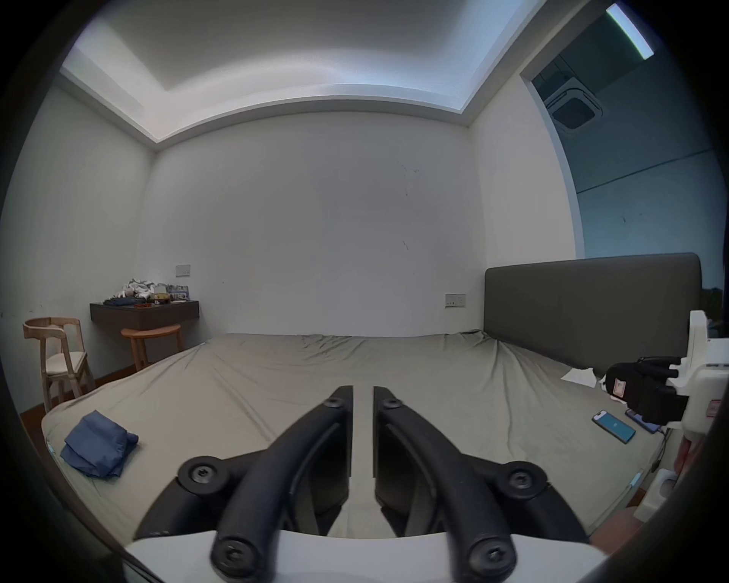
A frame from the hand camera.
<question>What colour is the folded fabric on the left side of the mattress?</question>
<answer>The folded fabric is dark blue.</answer>
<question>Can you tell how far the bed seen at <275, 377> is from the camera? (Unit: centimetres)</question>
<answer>78.1</answer>
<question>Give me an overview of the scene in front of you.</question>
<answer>I'm looking across a wide bed with a creased fitted sheet in a plain room with pale walls and a recessed, lit ceiling. A folded piece of cloth lies on the left side of the bed, and a phone and some other items are on the right near the headboard. In the far left corner there are wooden seats and a small wall-mounted desk with clutter on top.</answer>
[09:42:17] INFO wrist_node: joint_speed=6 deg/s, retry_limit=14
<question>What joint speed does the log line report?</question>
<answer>6 deg/s</answer>
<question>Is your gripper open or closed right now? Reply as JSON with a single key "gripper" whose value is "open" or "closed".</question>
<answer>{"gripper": "open"}</answer>
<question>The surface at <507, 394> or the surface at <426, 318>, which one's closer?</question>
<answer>surface at <507, 394></answer>
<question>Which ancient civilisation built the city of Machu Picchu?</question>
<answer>The Inca</answer>
